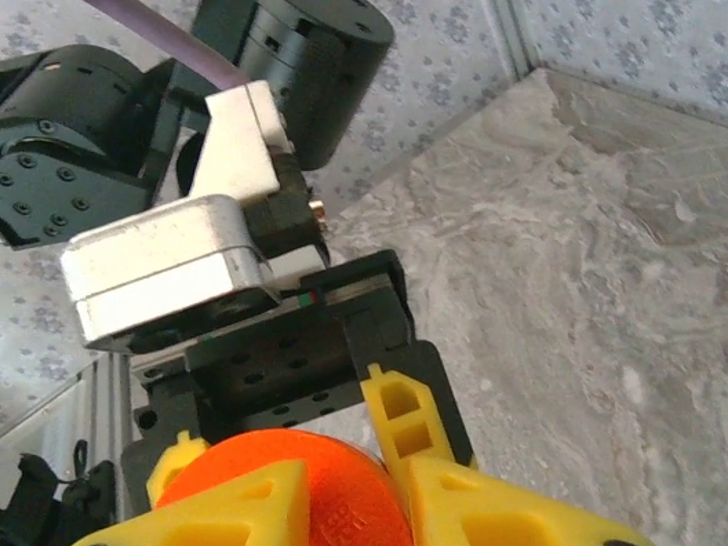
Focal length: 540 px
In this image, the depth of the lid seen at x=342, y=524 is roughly 9.1 cm.
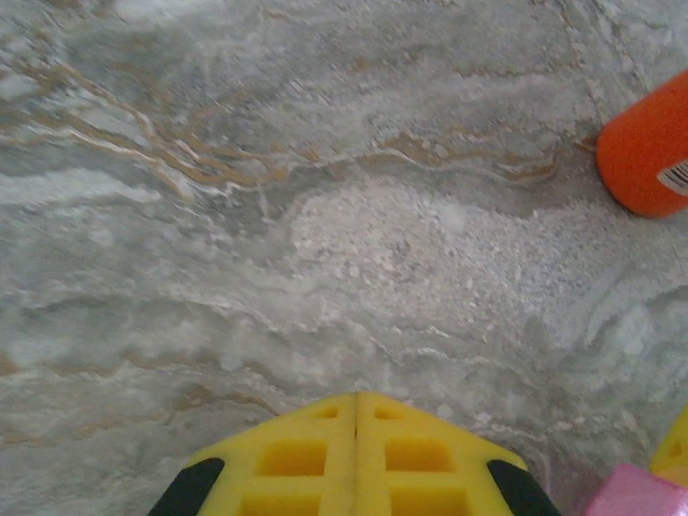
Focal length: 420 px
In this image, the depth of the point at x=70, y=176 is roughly 13.3 cm.
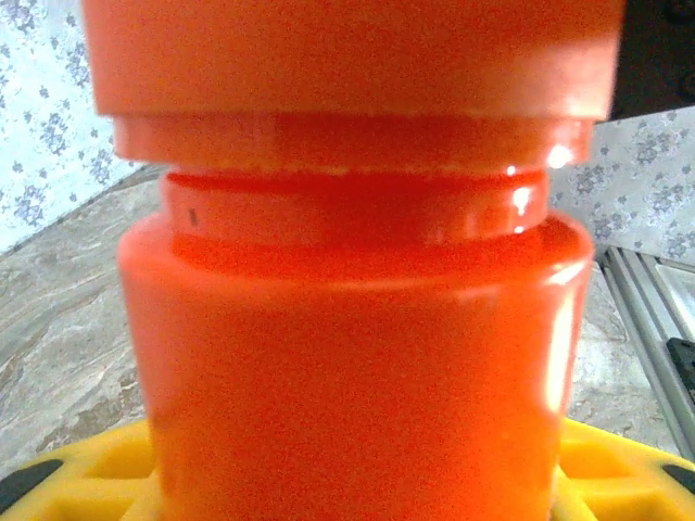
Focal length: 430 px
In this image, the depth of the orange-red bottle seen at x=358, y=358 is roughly 4.3 cm.
